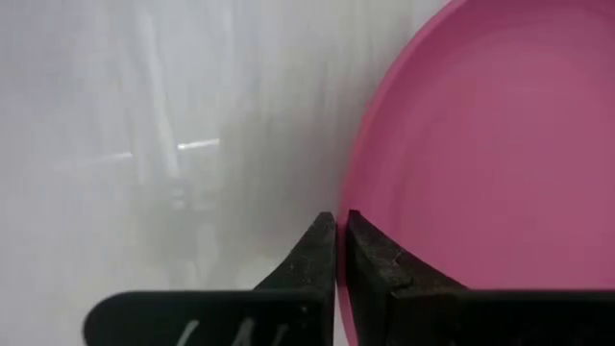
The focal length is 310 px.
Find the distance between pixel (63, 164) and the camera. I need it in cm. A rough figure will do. about 12 cm
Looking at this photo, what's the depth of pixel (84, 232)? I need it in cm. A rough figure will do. about 12 cm
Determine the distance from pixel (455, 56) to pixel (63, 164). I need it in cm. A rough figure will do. about 16 cm
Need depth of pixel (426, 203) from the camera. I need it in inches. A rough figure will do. about 5 in
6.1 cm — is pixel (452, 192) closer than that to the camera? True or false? false
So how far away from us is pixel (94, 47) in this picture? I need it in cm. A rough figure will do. about 12 cm
